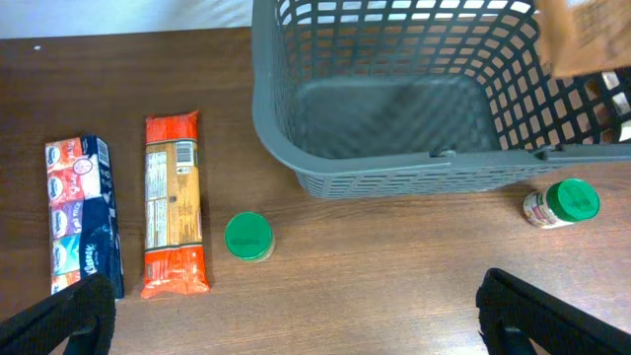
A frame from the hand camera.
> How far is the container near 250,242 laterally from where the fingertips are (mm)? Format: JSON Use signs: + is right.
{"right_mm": -90}
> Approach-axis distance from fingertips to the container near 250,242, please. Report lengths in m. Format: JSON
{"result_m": 0.29}
